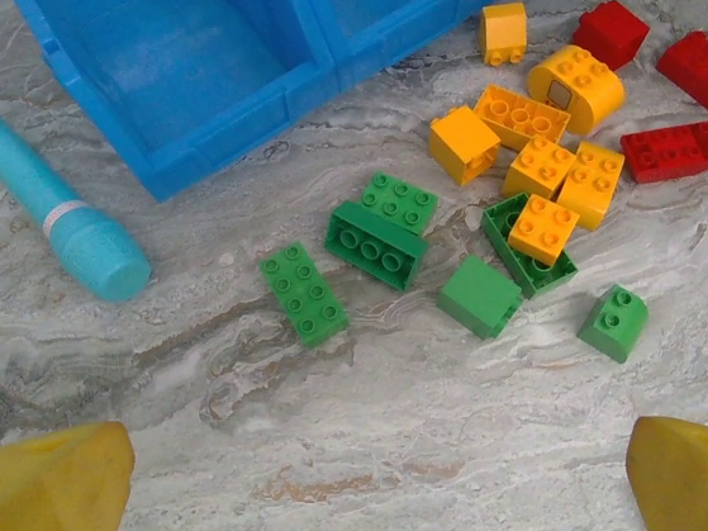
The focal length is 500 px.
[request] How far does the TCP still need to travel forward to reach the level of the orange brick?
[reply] 21.2 cm
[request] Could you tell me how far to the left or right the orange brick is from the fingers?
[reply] 10.1 cm to the right
